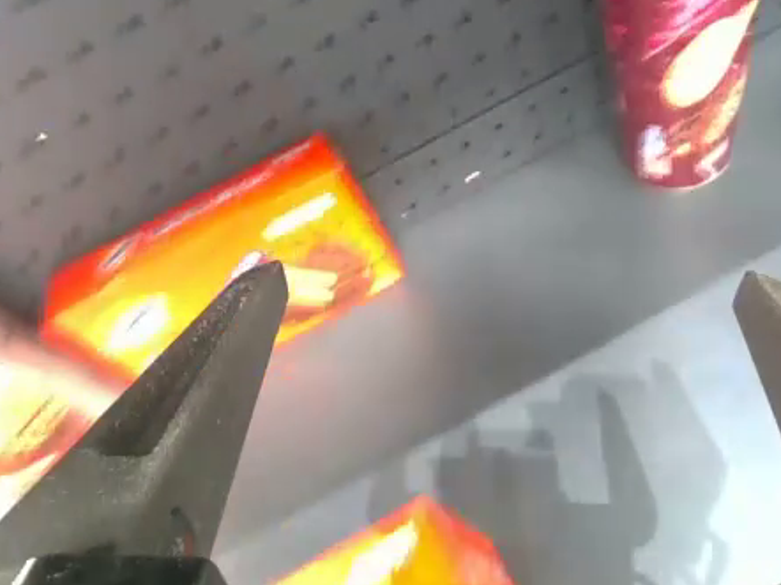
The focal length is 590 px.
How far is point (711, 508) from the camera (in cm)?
27.2
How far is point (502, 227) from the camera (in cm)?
39.9
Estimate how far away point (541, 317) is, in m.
0.35
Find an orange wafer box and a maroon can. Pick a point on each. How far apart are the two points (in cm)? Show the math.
Orange wafer box: pixel (290, 214), depth ≈ 32.7 cm
Maroon can: pixel (679, 36), depth ≈ 28.7 cm
Difference across the image ≈ 21.9 cm
Depth difference = 32.7 - 28.7 = 4.0 cm
Distance = sqrt(difference across the image^2 + depth difference^2) = sqrt(21.9^2 + 4.0^2) = 22.3 cm
